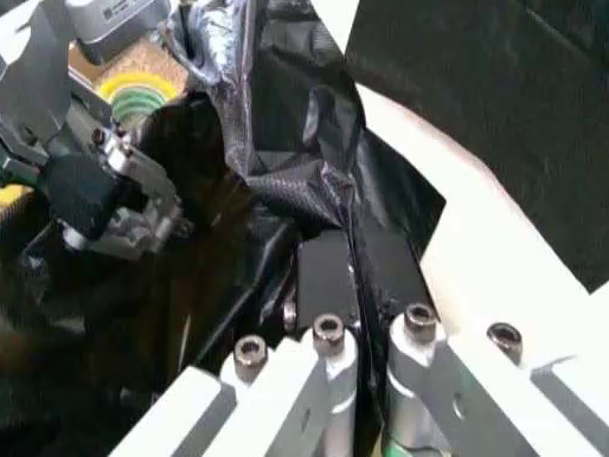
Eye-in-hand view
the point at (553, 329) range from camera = 18.6 in.
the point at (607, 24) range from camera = 11.4 in.
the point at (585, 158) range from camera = 13.2 in.
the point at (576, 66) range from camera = 12.3 in.
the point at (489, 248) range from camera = 18.9 in.
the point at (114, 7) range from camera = 6.9 in.
